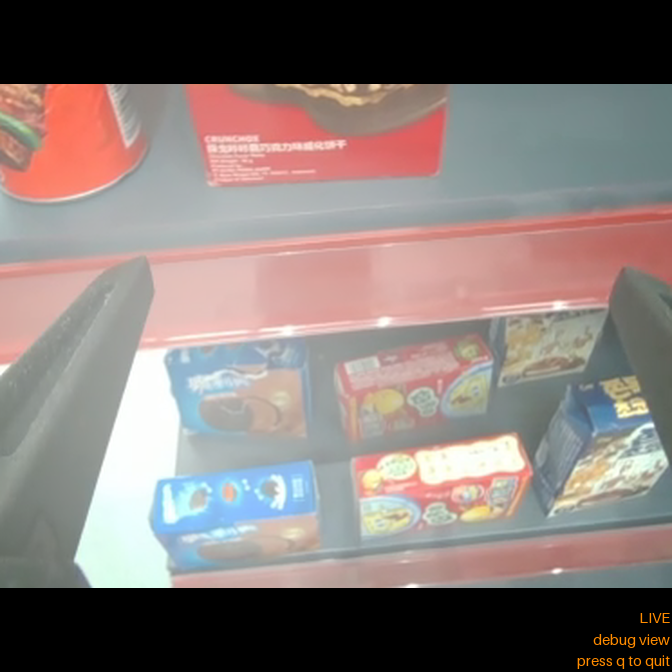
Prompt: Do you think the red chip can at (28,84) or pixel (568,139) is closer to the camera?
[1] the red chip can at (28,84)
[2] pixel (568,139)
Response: 1

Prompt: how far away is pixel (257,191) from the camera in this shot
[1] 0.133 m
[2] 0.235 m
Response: 2

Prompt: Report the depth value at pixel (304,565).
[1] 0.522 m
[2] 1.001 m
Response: 1

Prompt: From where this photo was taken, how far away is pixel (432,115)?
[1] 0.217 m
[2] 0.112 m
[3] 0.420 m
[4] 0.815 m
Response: 1

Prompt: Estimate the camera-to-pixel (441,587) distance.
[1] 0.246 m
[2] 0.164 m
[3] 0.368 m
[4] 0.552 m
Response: 4

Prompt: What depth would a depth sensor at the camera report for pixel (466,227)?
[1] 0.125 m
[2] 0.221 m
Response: 2

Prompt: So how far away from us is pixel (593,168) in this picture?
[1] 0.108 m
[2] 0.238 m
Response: 2

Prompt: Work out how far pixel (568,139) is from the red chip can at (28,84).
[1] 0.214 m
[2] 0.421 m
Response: 1

